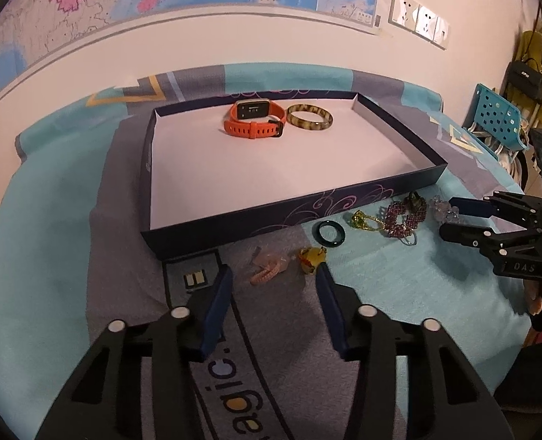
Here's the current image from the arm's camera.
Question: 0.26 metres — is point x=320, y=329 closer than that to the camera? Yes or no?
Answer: Yes

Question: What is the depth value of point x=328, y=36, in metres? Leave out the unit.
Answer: 0.30

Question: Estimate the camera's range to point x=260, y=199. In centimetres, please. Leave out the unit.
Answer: 18

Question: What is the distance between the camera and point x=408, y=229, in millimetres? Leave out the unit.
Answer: 168

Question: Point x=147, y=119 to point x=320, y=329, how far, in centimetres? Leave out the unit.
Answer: 31

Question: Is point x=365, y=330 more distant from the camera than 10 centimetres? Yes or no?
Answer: No

